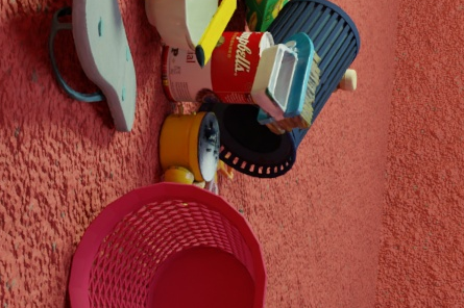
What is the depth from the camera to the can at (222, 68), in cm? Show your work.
Edges: (163, 62), (258, 65)
Real size across the view ≈ 11.3 cm
Size in the image = √((258 - 163)² + (65 - 62)²) = 95 px
Focal length ≈ 960 px
Depth = focal length · real size / size in the image = 960 · 11.3 / 95 = 114.2 cm
